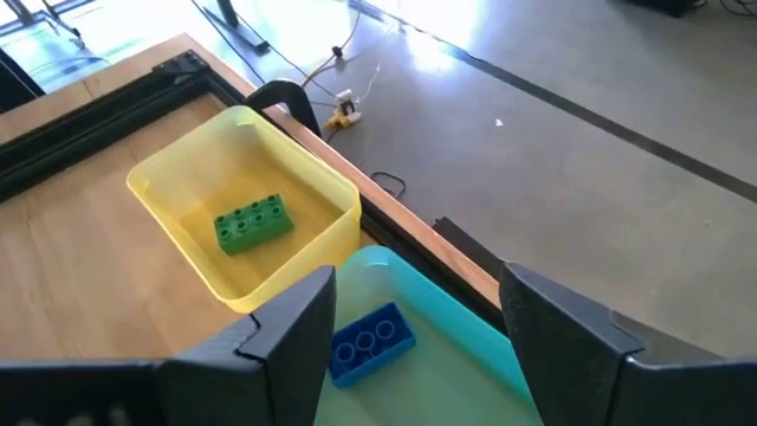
Operator: If the camera image is displayed rotated a half-turn, which side, left or right, would the blue block at pixel column 369, row 343 be on relative to the green block at pixel column 252, row 223?
Robot: left
Operator: Would nudging the camera leftward bring the green block at pixel column 252, row 223 closer to the middle of the view?
Robot: yes
Operator: Should the camera swing left or right to bring the yellow bin at pixel column 189, row 178 toward the centre of the view?
Robot: left
